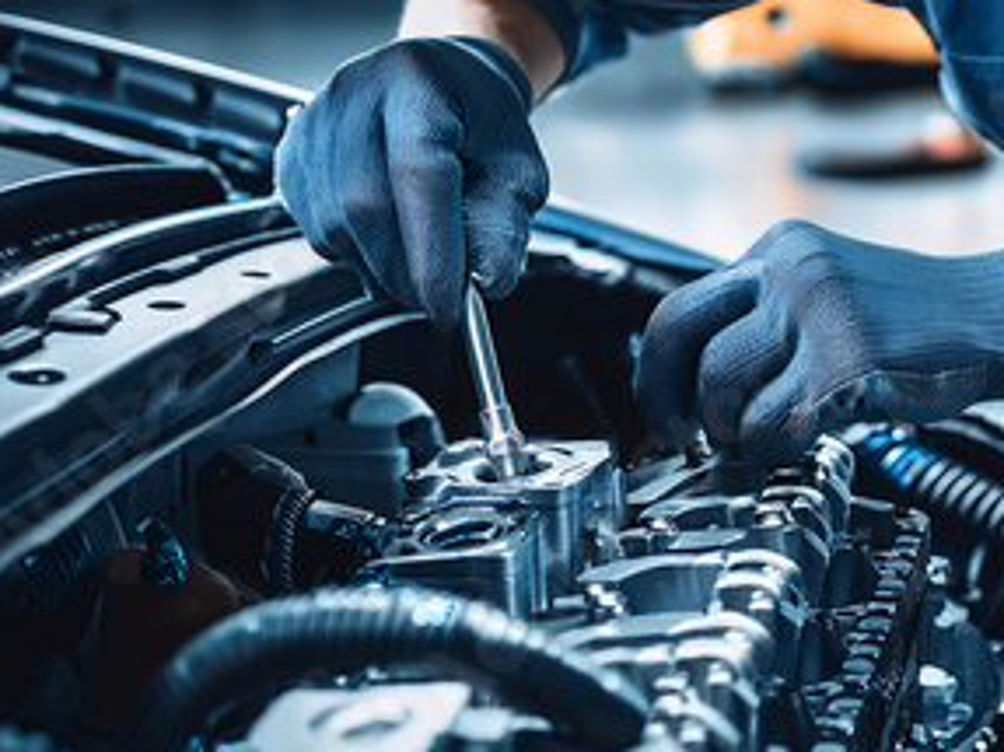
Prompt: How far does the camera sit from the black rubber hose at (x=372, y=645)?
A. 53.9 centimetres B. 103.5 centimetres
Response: B.

